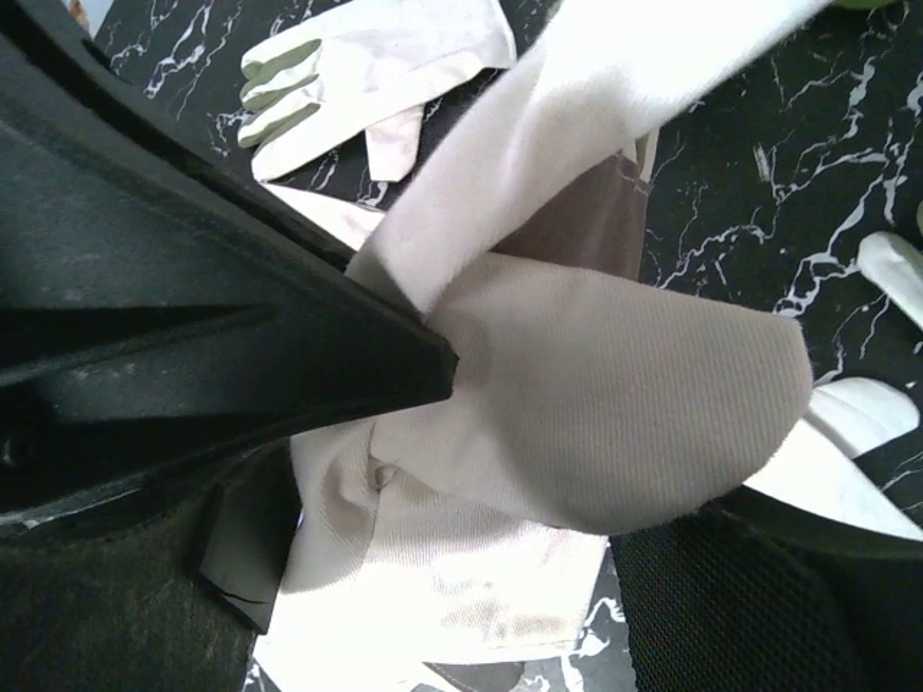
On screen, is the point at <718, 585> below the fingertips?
yes

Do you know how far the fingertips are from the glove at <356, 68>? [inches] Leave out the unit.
16.7

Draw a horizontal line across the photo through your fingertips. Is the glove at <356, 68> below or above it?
above

